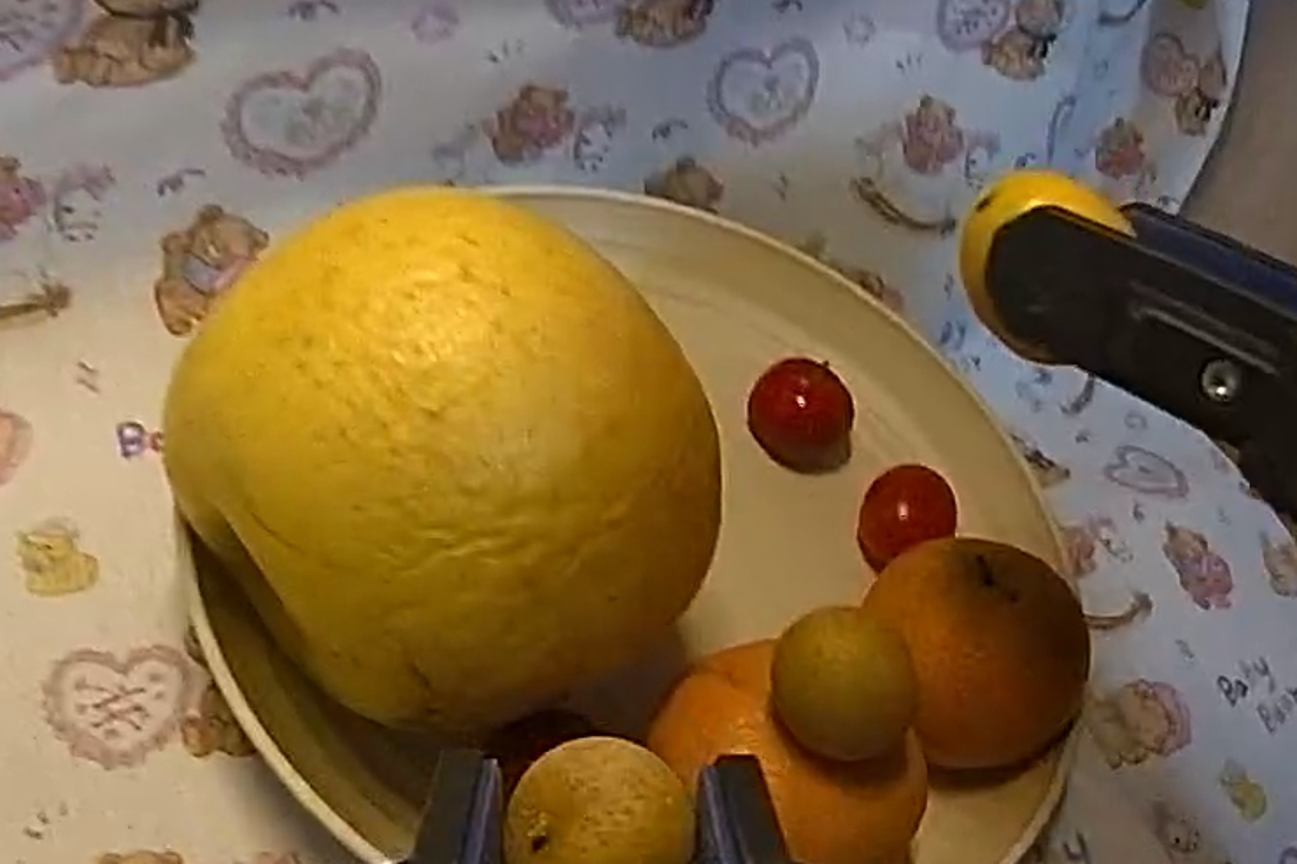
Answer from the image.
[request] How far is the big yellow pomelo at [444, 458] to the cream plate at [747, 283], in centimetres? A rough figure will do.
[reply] 16
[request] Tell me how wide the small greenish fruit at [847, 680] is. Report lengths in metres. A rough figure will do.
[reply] 0.02
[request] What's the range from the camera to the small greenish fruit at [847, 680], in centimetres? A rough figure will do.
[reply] 16
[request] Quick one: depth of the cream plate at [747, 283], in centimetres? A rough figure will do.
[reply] 28
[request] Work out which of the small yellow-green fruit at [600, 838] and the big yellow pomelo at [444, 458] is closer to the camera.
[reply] small yellow-green fruit
